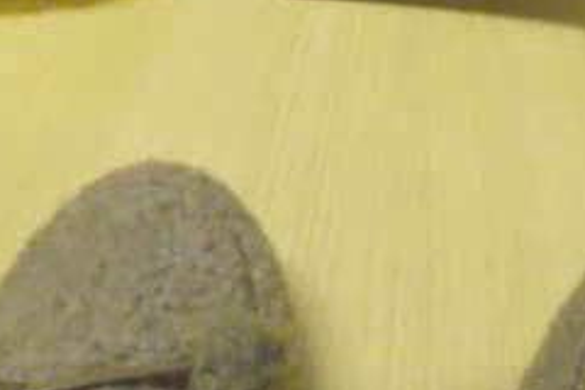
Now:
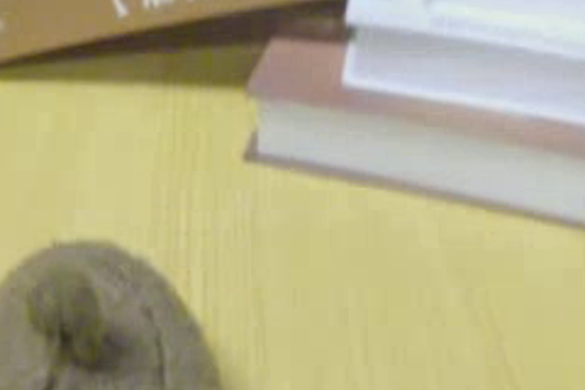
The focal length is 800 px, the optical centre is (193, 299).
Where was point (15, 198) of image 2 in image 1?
[460, 150]
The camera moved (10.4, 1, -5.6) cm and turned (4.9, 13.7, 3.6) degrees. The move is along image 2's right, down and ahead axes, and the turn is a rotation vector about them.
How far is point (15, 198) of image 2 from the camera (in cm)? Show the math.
In image 1: (460, 150)
Lens distortion: too large to triangulate
Depth by eye ≈ 34.7 cm
